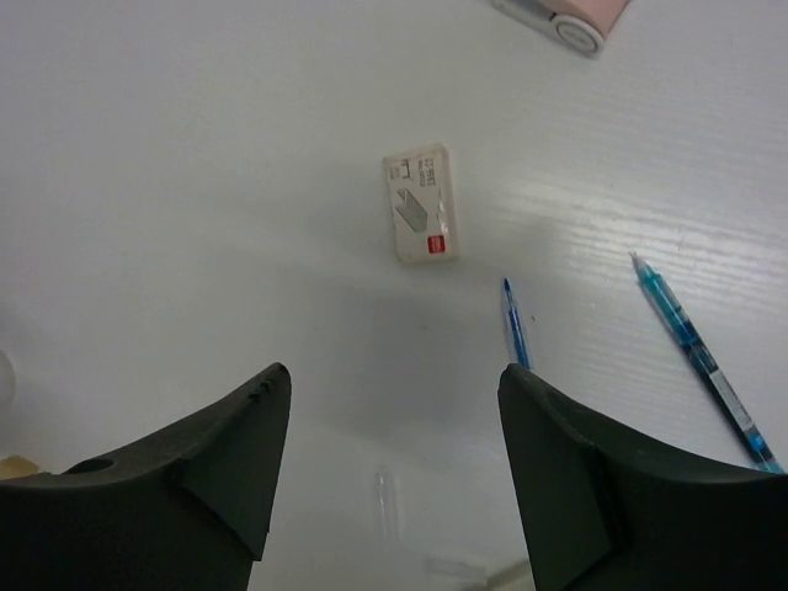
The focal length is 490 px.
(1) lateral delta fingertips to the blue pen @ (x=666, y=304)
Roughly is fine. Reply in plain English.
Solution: To be in line with the blue pen @ (x=666, y=304), the fingertips should slide 12cm to the right.
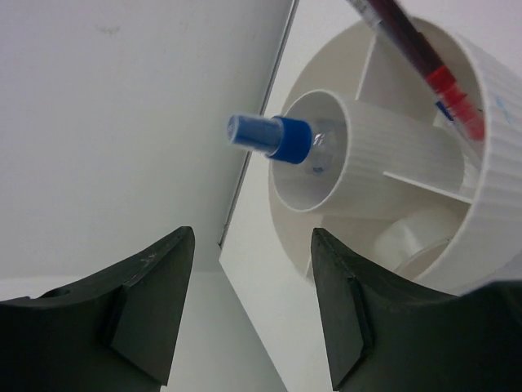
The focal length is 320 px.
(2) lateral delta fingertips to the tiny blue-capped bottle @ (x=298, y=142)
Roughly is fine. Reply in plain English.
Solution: To be in line with the tiny blue-capped bottle @ (x=298, y=142), the fingertips should slide 2cm to the right.
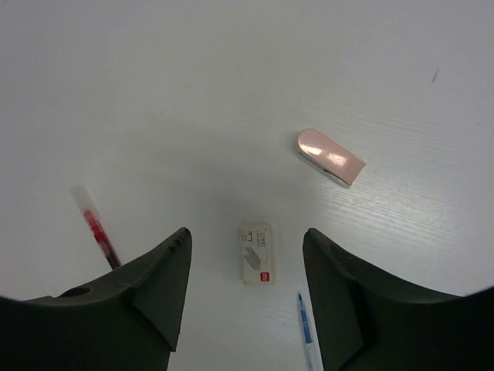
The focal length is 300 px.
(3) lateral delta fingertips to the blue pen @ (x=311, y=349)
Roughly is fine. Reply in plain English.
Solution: To be in line with the blue pen @ (x=311, y=349), the fingertips should slide 6cm to the right.
